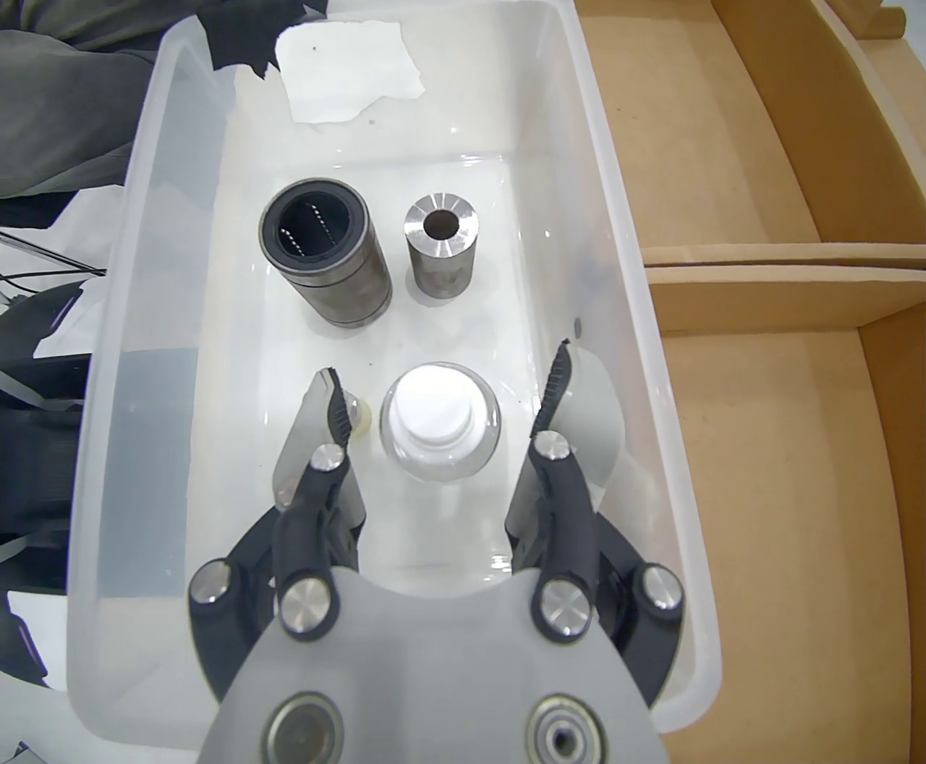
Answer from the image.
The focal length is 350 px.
Along whichever side is longest, how long is the cylinder at pixel x=316, y=226? Give it in m.

0.079

Width across the cylinder at pixel x=316, y=226, please. Give it in m.

0.048

Depth reading at the cylinder at pixel x=316, y=226? Give it in m.

0.182

